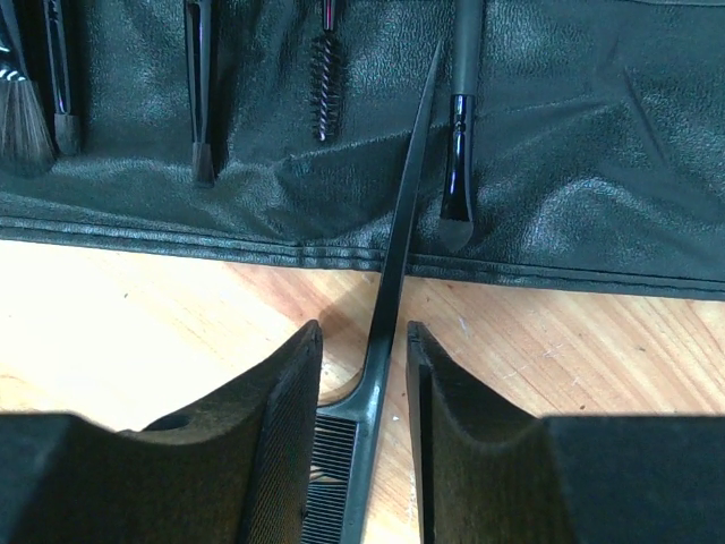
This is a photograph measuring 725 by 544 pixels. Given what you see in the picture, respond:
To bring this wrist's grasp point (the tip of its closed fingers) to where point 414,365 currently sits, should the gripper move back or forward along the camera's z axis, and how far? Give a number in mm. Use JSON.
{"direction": "back", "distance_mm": 32}

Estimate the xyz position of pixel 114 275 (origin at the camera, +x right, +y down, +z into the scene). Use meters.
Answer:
(-0.076, 0.001, 0.153)

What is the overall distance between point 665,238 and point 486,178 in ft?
0.164

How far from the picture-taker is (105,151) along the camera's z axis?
0.438 feet

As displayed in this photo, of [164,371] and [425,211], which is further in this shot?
[164,371]

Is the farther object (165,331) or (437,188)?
(165,331)

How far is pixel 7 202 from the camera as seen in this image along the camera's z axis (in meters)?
0.144

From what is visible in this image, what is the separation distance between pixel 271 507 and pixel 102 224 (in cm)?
10.6

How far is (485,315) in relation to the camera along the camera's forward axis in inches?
5.83

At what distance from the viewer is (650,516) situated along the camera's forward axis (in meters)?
0.029

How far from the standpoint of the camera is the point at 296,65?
0.123 m

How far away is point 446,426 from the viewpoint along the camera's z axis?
0.228ft

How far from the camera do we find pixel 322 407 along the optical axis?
0.159m

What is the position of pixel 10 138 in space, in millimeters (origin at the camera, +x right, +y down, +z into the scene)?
(-92, -35, 131)

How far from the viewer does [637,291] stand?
0.130 meters

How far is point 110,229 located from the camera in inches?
5.69

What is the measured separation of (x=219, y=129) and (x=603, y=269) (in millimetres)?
109

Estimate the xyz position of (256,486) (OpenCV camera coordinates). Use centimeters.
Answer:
(-1.4, 2.9, 6.5)

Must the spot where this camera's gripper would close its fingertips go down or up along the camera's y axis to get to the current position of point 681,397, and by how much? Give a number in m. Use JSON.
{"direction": "down", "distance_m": 0.022}

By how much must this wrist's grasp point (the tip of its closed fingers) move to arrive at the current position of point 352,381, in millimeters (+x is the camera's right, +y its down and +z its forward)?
(-4, 17, 10)

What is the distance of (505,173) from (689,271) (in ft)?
0.186

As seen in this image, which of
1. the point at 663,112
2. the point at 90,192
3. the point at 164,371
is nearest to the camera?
the point at 663,112

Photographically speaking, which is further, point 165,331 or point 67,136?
point 165,331

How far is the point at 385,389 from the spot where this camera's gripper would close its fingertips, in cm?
2.2

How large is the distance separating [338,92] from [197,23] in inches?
1.43

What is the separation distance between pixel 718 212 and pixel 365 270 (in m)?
0.094

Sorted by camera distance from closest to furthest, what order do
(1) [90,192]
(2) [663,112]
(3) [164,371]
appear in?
(2) [663,112]
(1) [90,192]
(3) [164,371]
